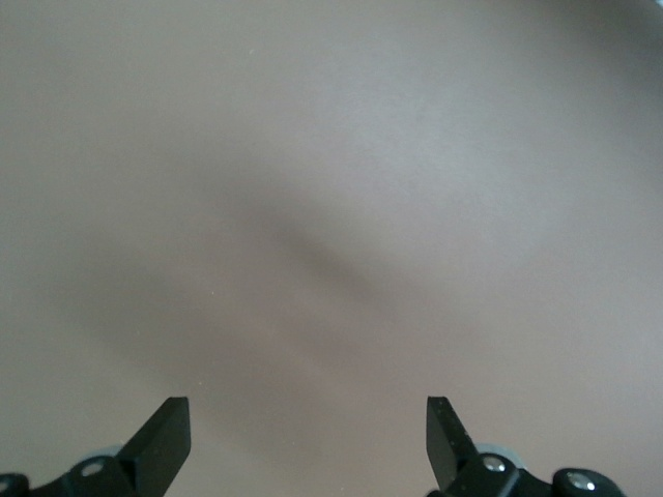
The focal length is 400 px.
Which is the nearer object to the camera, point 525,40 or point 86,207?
point 525,40

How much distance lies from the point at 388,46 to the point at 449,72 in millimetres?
70

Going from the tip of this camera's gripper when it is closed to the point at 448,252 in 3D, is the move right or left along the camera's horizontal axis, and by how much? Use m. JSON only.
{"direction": "right", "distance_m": 0.141}

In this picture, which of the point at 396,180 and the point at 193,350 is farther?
the point at 193,350

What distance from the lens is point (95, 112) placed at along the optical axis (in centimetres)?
47.0

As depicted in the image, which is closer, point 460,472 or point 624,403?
point 460,472

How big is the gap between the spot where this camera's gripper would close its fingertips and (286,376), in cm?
36.2

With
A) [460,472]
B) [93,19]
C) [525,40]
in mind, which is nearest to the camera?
[460,472]

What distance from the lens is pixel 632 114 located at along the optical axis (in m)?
0.417

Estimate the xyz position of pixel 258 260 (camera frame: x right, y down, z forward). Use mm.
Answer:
(-92, 9, 486)

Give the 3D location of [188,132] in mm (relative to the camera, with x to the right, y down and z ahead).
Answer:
(-170, -141, 465)

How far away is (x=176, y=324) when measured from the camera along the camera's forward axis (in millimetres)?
511

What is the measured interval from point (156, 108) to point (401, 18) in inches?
11.45

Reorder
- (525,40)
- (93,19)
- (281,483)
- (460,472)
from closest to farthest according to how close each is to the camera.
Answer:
(460,472) < (525,40) < (93,19) < (281,483)

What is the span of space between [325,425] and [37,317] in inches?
15.99

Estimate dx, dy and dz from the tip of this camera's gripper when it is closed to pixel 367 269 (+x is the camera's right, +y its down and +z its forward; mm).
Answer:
(49, -43, 311)

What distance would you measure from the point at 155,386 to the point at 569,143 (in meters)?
0.581

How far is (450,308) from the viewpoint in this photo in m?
0.474

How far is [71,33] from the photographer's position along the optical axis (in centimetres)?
45.4

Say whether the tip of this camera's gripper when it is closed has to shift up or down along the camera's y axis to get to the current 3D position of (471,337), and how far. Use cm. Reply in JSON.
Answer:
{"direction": "down", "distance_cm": 3.8}

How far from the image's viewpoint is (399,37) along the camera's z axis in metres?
0.424

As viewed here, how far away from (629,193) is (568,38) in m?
0.176

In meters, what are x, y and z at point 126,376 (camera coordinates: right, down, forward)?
(-0.277, 0.165, 0.532)

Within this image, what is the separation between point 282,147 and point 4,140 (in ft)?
1.128

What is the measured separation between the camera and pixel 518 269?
0.459 metres

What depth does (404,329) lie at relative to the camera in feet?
1.590

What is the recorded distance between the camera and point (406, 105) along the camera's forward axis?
1.432 ft
